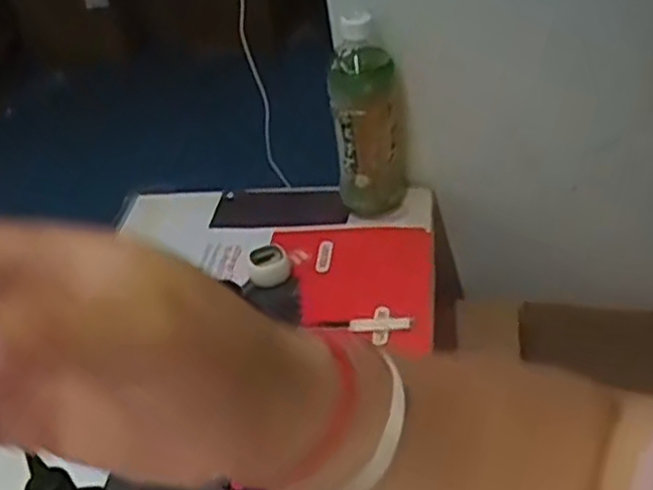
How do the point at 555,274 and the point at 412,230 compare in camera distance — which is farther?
the point at 555,274

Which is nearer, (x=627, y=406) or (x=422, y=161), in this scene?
(x=627, y=406)

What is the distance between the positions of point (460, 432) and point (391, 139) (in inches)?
17.64

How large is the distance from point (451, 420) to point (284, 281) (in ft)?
1.29

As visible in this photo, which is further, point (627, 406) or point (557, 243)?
point (557, 243)

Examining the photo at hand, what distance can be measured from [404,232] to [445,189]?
68 millimetres

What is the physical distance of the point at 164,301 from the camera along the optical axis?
0.20m

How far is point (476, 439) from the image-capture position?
347mm

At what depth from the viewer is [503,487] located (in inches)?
13.90

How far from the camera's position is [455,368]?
33.8 centimetres

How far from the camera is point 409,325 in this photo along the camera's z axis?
668 mm

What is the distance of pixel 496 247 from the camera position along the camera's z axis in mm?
843

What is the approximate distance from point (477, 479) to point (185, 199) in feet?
1.82

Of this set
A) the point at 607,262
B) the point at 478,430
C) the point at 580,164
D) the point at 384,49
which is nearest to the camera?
the point at 478,430

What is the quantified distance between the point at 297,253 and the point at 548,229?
0.829ft

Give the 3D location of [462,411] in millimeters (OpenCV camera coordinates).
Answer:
(60, 74, 343)

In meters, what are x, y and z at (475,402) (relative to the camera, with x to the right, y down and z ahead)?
(0.065, 0.070, 0.341)

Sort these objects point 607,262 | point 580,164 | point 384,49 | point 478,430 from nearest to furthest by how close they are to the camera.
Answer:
point 478,430
point 580,164
point 384,49
point 607,262

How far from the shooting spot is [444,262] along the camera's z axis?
0.88 meters

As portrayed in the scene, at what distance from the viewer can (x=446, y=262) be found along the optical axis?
0.88 meters

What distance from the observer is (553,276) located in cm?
86.9

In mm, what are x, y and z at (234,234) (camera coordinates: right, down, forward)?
(-95, -10, 803)

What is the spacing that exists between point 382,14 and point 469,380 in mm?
440
